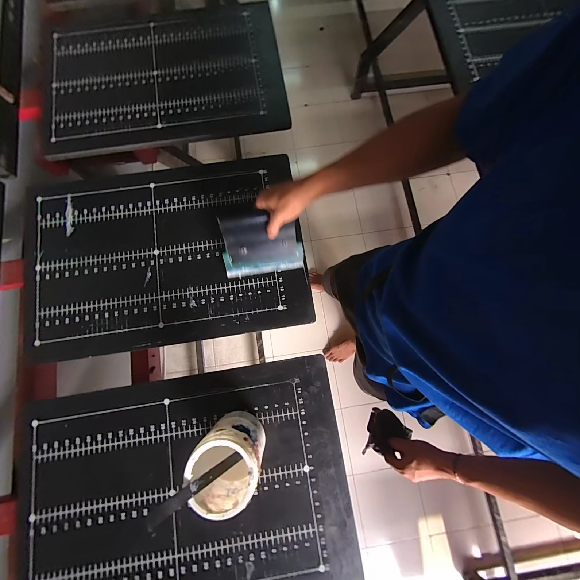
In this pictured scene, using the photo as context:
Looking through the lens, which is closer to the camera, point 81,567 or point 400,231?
point 81,567

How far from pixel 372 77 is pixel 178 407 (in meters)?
2.141

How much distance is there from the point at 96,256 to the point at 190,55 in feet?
1.955

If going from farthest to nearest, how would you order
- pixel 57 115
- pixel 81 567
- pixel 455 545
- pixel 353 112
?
pixel 353 112 → pixel 455 545 → pixel 57 115 → pixel 81 567

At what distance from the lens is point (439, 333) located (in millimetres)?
307

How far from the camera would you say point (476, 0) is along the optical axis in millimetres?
717

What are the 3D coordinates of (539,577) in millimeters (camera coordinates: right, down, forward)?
(1232, 1417, 1240)

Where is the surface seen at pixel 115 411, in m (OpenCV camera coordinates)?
(-0.343, 0.238, 0.492)

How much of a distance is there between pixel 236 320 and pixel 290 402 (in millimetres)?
198

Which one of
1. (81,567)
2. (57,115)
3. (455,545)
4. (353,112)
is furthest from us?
(353,112)

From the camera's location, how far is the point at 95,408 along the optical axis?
1.625 ft

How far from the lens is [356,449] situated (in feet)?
4.333

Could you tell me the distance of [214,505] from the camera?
1.191ft

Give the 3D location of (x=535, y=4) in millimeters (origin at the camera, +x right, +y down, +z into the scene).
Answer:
(688, -799, 705)

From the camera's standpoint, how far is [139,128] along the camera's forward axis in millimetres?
613

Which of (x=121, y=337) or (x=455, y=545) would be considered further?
(x=455, y=545)

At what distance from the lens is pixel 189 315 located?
0.528 metres

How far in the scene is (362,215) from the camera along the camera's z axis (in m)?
1.471

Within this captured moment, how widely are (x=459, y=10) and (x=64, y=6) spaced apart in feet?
3.712

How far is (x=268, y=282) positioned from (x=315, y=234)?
3.306ft

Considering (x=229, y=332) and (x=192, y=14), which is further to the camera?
(x=192, y=14)

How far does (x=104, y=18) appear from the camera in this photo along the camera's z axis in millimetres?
749

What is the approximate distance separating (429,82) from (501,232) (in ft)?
7.025
